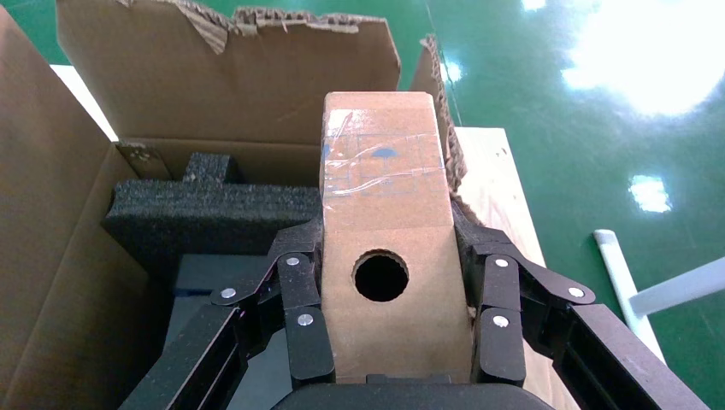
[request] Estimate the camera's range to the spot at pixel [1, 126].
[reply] 244 millimetres
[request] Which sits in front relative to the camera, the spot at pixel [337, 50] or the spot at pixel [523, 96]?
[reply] The spot at pixel [337, 50]
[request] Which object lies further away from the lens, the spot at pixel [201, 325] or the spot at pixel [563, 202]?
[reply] The spot at pixel [563, 202]
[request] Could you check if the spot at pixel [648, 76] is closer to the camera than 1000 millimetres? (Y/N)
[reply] N
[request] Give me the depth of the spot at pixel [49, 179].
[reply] 285 millimetres
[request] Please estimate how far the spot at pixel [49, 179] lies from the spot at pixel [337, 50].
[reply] 244 millimetres
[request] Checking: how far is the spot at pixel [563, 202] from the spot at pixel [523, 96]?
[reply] 541 millimetres
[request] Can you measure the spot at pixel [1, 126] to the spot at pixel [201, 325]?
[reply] 264 millimetres
